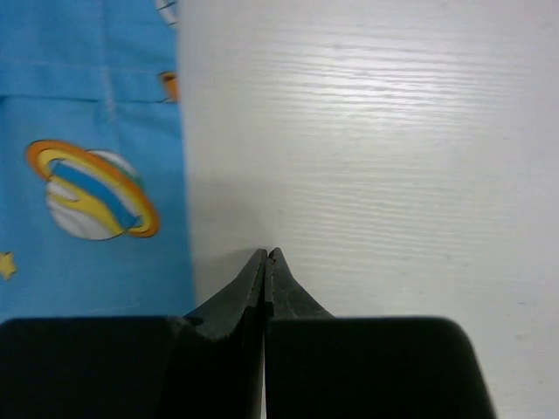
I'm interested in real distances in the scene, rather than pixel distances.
Please determine how far apart pixel (213, 66) and pixel (345, 67) are. Tell me briefly. -> It's about 5.5 cm.
What depth does the camera see pixel (213, 66) at? Tell me briefly. -> It's 14.2 cm away.
In this picture, how far from the camera is pixel (467, 327)? Tell me briefly. -> Roughly 16.4 cm from the viewpoint.
am i right that pixel (345, 67) is further from camera than pixel (531, 382)
(yes/no) -> no
